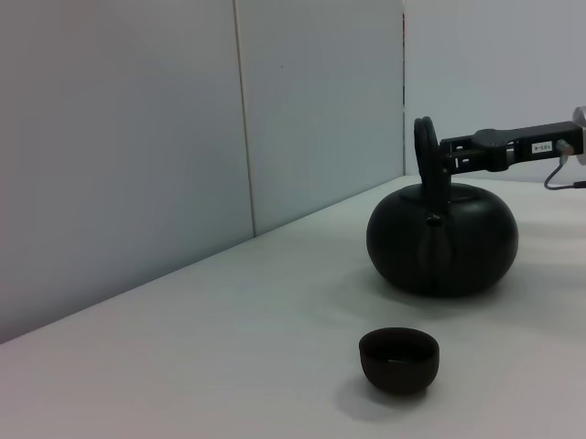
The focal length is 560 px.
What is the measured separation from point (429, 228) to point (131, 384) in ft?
0.846

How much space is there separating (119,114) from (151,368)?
25.4cm

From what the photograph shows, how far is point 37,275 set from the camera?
50.2cm

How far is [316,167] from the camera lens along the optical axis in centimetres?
79.4

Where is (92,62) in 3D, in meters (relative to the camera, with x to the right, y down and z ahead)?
(-0.177, -0.145, 0.513)

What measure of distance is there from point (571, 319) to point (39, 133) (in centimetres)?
46.2

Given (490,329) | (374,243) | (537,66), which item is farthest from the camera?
(537,66)

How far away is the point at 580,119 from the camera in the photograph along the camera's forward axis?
0.471m

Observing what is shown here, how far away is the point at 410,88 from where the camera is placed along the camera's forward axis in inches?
37.56

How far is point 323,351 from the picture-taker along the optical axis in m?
0.418

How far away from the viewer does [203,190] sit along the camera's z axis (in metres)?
0.637

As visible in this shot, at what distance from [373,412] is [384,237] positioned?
7.28 inches

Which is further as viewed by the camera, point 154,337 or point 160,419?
point 154,337

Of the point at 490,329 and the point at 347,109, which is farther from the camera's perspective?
the point at 347,109

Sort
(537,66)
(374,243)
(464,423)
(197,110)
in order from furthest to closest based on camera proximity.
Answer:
1. (537,66)
2. (197,110)
3. (374,243)
4. (464,423)

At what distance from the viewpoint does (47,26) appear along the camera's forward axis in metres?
0.477

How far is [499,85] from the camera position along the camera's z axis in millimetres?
872

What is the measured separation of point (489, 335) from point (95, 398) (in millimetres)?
288

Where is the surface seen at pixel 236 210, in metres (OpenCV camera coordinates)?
(-0.061, -0.013, 0.682)

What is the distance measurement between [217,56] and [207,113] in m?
0.065

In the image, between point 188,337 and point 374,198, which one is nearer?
point 188,337

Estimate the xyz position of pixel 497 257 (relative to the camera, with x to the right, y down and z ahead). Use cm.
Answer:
(17.6, 3.0, 46.8)

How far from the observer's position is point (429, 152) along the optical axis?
0.463 metres
